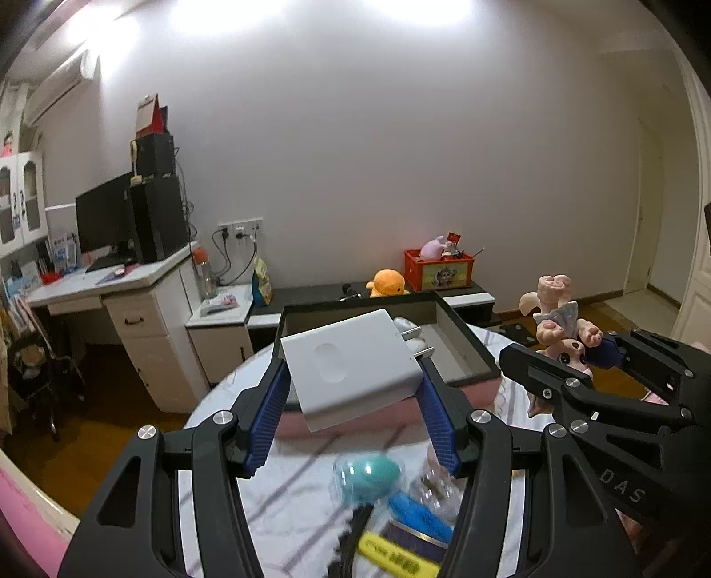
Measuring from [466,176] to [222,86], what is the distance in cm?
136.9

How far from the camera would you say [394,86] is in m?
1.07

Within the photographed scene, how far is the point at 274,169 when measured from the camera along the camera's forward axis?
1185 mm

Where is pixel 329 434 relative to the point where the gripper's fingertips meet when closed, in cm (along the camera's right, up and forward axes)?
(-2.1, -12.5, 15.0)

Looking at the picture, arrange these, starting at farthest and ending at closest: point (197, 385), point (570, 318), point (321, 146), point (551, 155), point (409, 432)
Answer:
point (551, 155), point (321, 146), point (197, 385), point (409, 432), point (570, 318)

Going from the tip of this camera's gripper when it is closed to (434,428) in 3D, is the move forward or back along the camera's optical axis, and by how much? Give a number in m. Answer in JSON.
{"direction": "back", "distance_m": 0.046}

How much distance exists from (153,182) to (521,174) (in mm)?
1940

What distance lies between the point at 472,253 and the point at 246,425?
162.9 cm

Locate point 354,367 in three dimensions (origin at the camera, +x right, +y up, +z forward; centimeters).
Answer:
(0.2, -2.8, 10.1)

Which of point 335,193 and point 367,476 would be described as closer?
point 367,476

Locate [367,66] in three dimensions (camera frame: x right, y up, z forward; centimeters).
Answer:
(9.6, 111.6, 101.3)

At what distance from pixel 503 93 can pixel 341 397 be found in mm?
1820

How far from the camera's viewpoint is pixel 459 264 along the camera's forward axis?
1272 millimetres

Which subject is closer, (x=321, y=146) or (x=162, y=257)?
(x=162, y=257)

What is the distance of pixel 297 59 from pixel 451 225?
47.58 inches

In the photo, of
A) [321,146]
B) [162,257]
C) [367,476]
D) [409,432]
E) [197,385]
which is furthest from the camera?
[321,146]

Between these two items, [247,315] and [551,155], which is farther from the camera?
[551,155]

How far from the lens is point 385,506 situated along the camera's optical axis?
0.636 ft

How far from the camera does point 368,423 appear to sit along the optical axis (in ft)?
0.91

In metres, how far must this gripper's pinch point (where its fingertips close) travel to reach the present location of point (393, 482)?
0.17

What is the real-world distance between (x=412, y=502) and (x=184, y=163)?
152.5 centimetres

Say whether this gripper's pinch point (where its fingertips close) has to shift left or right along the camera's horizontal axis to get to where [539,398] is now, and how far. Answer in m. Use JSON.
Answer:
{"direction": "right", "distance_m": 0.085}

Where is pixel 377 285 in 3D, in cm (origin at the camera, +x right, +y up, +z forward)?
(13.1, 3.3, 120.9)

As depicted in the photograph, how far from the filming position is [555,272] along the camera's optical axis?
5.330 feet

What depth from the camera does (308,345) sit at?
0.11m

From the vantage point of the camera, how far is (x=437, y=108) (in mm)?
1133

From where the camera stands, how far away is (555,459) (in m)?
0.05
